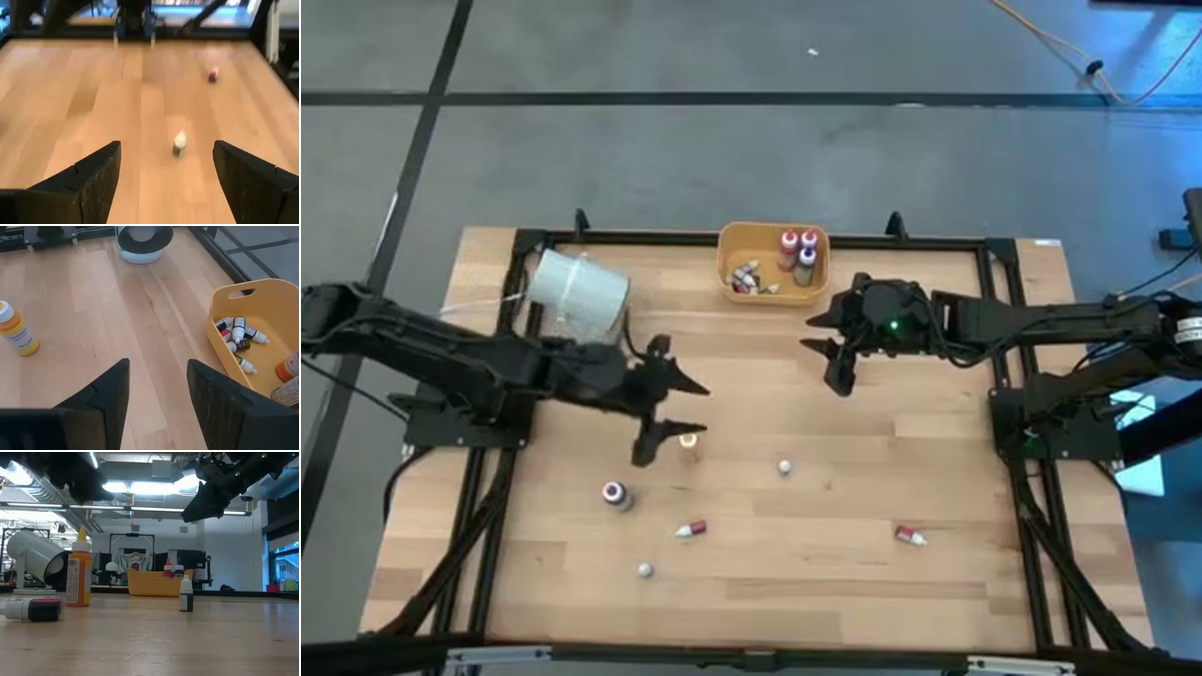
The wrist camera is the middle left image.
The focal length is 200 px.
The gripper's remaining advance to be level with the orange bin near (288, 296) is 22 cm.
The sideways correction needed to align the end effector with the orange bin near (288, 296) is 23 cm to the right.
